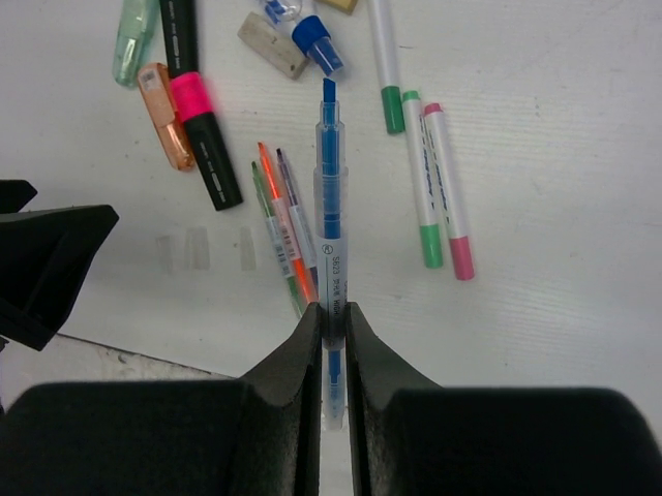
estimated depth of the table located at (559, 155) - 264 millimetres
the blue pen located at (329, 197) camera range - 118 millimetres
range to pixel (567, 329) - 276 millimetres
proximity winner pixel (90, 360) vs pixel (167, 21) - pixel (167, 21)
